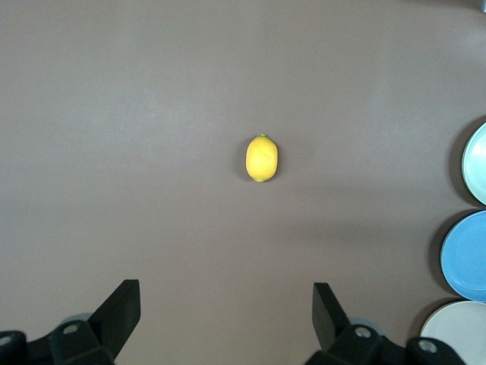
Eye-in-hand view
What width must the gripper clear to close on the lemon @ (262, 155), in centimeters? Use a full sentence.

The breadth of the lemon @ (262, 155) is about 6 cm.

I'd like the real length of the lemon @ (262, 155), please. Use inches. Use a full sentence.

The longest visible dimension of the lemon @ (262, 155) is 4 in.

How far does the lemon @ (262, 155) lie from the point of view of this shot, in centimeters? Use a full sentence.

Along the camera's viewing axis, the lemon @ (262, 155) is 55 cm out.

